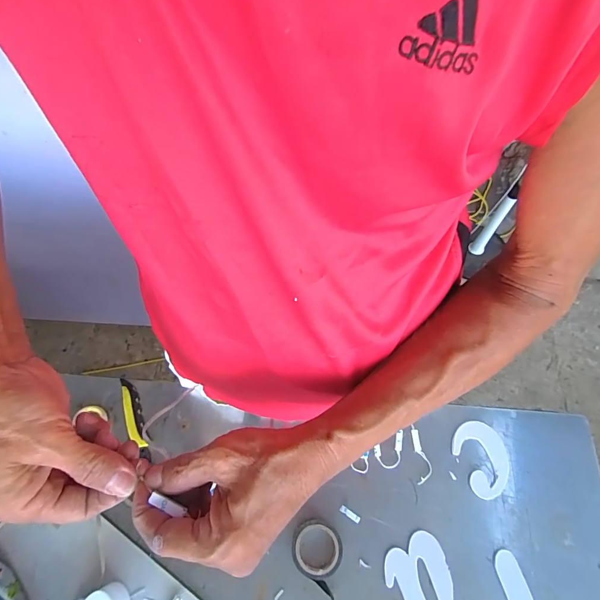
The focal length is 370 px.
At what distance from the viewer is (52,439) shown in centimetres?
21.3

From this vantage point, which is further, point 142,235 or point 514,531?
point 514,531

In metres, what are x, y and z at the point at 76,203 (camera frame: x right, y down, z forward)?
(-0.763, -0.325, 1.266)

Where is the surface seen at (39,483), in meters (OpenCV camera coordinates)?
(-0.161, 0.114, 0.219)

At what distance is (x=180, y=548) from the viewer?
207 millimetres

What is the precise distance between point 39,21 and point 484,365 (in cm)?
32.1

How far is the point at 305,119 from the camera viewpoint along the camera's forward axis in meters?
0.170

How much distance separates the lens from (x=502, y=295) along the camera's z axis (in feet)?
0.934

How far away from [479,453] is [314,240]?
38.8 cm

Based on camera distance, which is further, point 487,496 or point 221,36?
point 487,496

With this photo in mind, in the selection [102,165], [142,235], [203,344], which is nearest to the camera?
[102,165]

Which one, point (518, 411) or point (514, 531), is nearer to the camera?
point (514, 531)

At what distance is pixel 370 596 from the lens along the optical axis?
1.263ft

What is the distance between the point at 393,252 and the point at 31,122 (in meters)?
1.278

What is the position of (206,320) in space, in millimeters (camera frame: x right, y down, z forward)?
(-67, 15, 263)

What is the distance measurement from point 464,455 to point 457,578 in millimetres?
133

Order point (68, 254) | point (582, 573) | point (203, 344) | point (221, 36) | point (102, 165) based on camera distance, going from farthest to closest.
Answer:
1. point (68, 254)
2. point (582, 573)
3. point (203, 344)
4. point (102, 165)
5. point (221, 36)

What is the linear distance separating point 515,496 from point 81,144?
1.804 ft

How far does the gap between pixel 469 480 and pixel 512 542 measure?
74 millimetres

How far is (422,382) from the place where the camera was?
0.870 feet

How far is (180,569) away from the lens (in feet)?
1.311

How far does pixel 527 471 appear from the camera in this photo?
0.453 metres

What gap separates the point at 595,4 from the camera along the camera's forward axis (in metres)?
0.138
